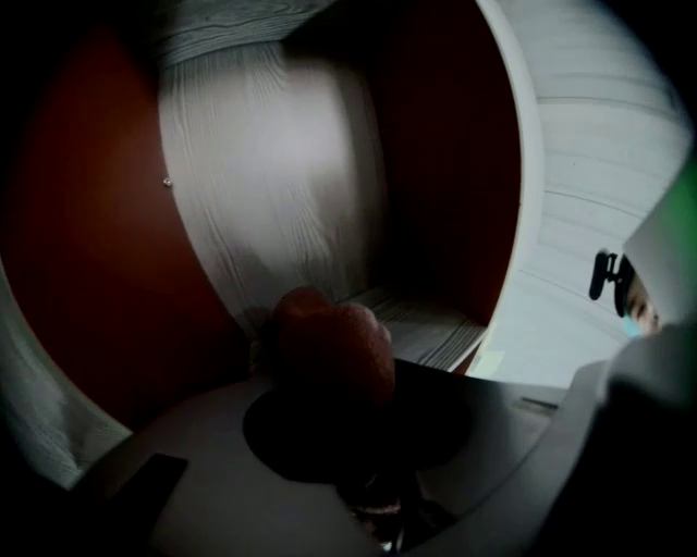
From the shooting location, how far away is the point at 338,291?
0.19 meters

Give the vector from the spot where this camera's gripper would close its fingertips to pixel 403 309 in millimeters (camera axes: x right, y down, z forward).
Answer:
(46, -21, 51)

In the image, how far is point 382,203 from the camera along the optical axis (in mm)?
175

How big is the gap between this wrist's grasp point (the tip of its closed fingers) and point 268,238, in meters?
0.13

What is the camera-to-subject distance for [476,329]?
0.11 m

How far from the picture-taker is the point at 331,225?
0.530 ft

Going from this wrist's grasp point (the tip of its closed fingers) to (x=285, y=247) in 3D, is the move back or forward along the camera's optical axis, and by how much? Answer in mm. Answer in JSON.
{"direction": "forward", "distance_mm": 41}

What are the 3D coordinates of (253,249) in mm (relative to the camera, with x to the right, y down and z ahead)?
(-89, -26, 138)

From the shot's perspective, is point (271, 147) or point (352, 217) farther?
point (352, 217)

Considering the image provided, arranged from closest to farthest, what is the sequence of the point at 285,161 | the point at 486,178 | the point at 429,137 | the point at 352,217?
1. the point at 486,178
2. the point at 429,137
3. the point at 285,161
4. the point at 352,217

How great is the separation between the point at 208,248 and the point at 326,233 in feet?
0.37

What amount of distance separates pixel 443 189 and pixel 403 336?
0.12m

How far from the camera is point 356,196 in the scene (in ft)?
0.53

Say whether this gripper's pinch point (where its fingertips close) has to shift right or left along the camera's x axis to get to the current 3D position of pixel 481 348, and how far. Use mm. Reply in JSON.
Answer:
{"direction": "right", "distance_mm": 116}

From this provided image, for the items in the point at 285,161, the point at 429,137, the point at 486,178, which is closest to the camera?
the point at 486,178

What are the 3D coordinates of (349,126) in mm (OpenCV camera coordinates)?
(-1, -150, 129)

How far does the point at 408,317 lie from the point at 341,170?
0.16m

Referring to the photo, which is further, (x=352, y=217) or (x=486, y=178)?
(x=352, y=217)

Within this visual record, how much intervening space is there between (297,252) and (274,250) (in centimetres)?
2.2

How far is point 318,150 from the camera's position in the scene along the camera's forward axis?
0.423ft

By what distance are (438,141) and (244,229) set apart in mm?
175

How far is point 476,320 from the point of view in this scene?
0.12 meters

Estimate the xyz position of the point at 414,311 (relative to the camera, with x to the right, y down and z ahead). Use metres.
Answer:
(0.064, 0.033, 0.154)

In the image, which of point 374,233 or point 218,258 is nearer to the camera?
point 218,258

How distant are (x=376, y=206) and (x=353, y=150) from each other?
0.06m

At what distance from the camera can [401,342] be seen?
12.8 centimetres

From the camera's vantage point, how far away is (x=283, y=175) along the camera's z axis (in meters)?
0.13
